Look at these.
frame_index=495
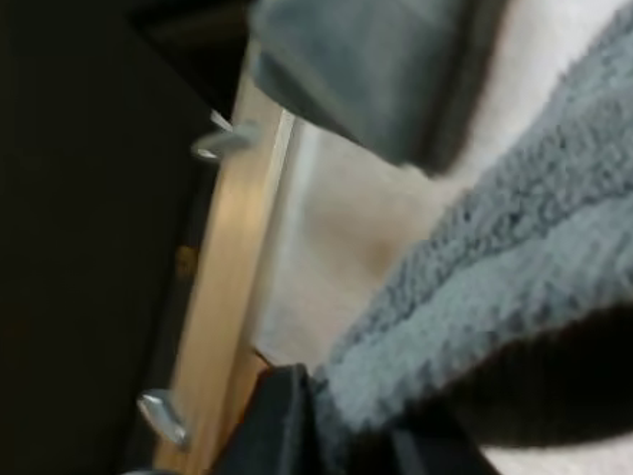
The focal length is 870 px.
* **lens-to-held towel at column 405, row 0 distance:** 416 millimetres
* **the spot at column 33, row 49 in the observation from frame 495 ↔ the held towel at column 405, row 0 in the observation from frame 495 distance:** 769 millimetres
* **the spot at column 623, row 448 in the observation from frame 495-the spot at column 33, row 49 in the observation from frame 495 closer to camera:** the spot at column 623, row 448 in the observation from frame 495
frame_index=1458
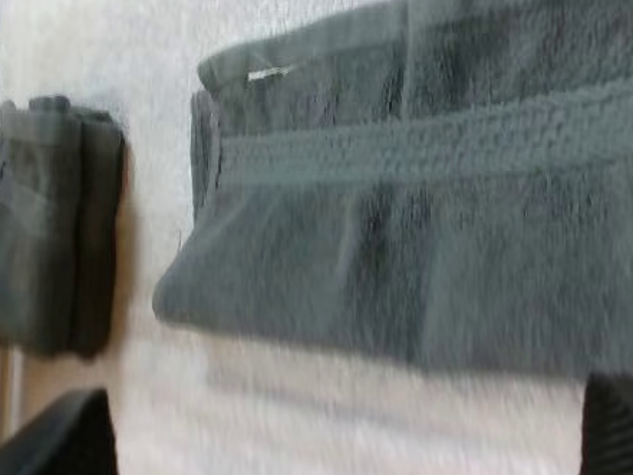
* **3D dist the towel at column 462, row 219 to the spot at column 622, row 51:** 77 millimetres
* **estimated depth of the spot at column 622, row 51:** 262 millimetres
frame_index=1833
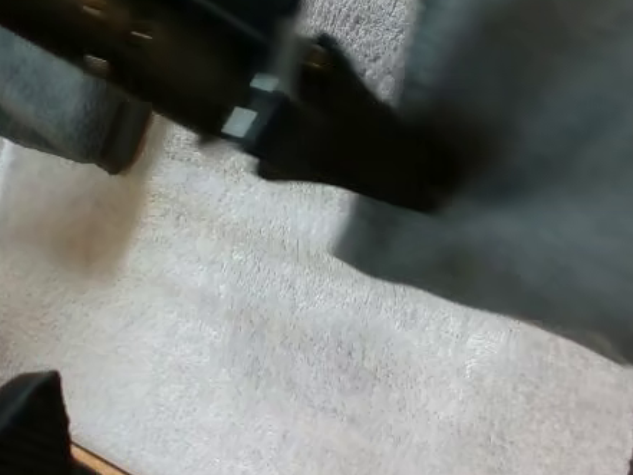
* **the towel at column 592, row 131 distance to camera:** 354 millimetres
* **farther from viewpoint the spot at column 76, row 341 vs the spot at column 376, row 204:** the spot at column 76, row 341
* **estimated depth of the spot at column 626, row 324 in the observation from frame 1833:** 333 millimetres
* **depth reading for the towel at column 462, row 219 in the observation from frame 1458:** 307 millimetres
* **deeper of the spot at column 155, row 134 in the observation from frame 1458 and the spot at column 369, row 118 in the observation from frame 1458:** the spot at column 155, row 134 in the observation from frame 1458
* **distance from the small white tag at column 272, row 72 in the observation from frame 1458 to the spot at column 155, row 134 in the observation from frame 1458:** 110 millimetres
